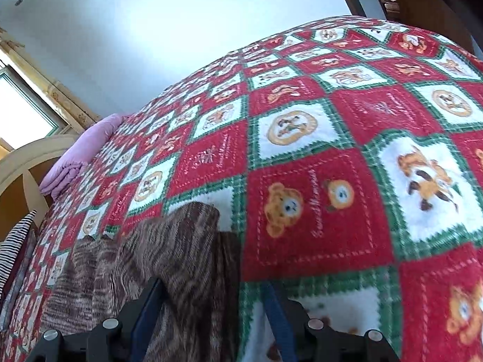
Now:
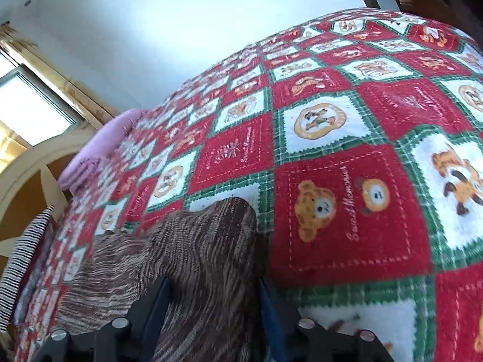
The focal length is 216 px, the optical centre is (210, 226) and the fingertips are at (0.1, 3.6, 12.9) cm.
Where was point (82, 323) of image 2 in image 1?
[68, 323]
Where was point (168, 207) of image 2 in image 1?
[148, 211]
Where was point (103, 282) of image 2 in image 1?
[85, 284]
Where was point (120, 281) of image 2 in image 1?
[101, 283]
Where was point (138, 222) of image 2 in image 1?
[119, 226]
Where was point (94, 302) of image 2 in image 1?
[78, 303]
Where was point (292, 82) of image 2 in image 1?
[269, 90]
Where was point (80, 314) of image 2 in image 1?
[65, 315]
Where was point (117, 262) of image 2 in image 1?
[96, 266]
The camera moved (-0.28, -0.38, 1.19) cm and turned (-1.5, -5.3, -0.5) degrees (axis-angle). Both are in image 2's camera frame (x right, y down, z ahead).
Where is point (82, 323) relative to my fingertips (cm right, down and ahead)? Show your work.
Same point in image 1: (68, 323)
Lens distortion: too large to triangulate
Depth ≈ 15.0 cm
Right of the camera ≈ -11.2 cm
Down from the camera ≈ 8.5 cm
Offset = (right, down, depth) - fingertips = (-11.2, 8.5, 15.0) - (0.1, 3.6, 12.9) = (-11.3, 4.9, 2.1) cm
Is that point where the fingertips would close? no
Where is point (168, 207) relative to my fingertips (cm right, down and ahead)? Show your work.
Same point in image 1: (148, 211)
Lens distortion: small
Without the rotation = (148, 211) rotated by (1.5, 5.3, 0.5) degrees = (169, 205)
Disparity in y = 205 - 207 = -2 px, too small to triangulate
Depth ≈ 23.4 cm
Right of the camera ≈ -4.7 cm
Down from the camera ≈ -2.0 cm
Offset = (right, down, depth) - fingertips = (-4.7, -2.0, 23.4) - (0.1, 3.6, 12.9) = (-4.8, -5.6, 10.5) cm
Is that point where the fingertips would close? no
